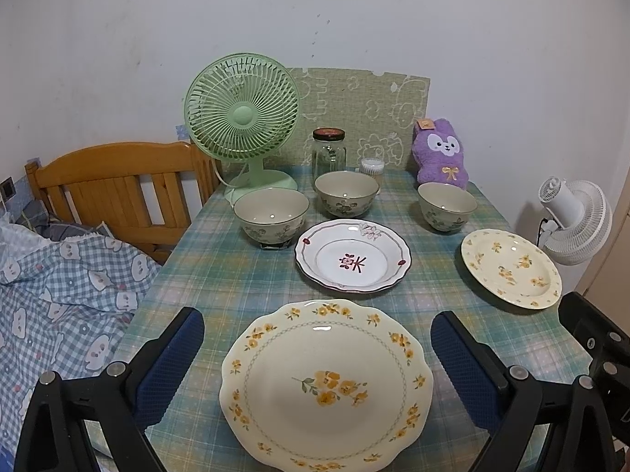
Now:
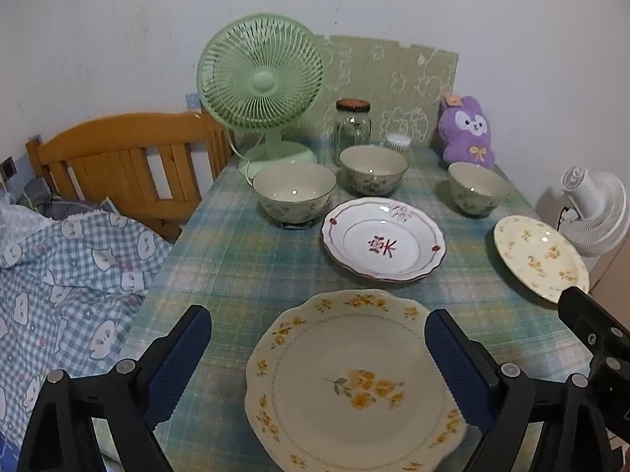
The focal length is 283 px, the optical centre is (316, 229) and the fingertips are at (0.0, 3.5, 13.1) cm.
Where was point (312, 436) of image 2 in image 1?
[279, 428]
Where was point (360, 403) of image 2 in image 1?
[325, 400]
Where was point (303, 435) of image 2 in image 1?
[271, 425]
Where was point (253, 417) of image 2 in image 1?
[226, 408]
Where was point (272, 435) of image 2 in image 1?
[242, 425]
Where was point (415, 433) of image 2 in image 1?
[377, 428]
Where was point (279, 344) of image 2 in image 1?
[252, 346]
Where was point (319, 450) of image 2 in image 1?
[285, 440]
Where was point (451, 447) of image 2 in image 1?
[409, 441]
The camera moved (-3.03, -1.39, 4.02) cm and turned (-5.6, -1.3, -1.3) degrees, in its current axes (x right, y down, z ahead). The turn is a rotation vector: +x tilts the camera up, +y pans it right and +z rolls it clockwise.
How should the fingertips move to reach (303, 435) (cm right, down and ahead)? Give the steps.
Same point in image 1: (271, 425)
Lens distortion: large, but it has little effect on this depth
Without the rotation = (271, 425) rotated by (5.6, 1.3, 1.3) degrees = (276, 385)
Disparity in y = 385 - 435 = -50 px
Pixels from centre = 385 - 229 = 156 px
Depth = (focal length * move down - pixels from centre * move ahead) / disparity = (283 * (-1.39) - 156 * 4.02) / (-50) = (-393.37 - 627.12) / (-50) = -1020.49 / (-50) = 20.4 cm
Right of the camera: about -1.2 cm
Down from the camera: about 18.4 cm
Offset = (right, down, depth) - fingertips = (-1.2, 18.4, 20.4) - (0.0, 3.5, 13.1) = (-1.2, 14.9, 7.3) cm
Between the fingers? no
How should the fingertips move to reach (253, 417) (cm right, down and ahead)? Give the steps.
Same point in image 1: (226, 408)
Lens distortion: large, but it has little effect on this depth
Without the rotation = (226, 408) rotated by (5.6, 1.3, 1.3) degrees = (234, 369)
Disparity in y = 369 - 417 = -48 px
Pixels from centre = 369 - 229 = 140 px
Depth = (focal length * move down - pixels from centre * move ahead) / disparity = (283 * (-1.39) - 140 * 4.02) / (-48) = (-393.37 - 562.8) / (-48) = -956.17 / (-48) = 19.9 cm
Right of the camera: about -5.4 cm
Down from the camera: about 16.2 cm
Offset = (right, down, depth) - fingertips = (-5.4, 16.2, 19.9) - (0.0, 3.5, 13.1) = (-5.4, 12.7, 6.8) cm
Between the fingers? no
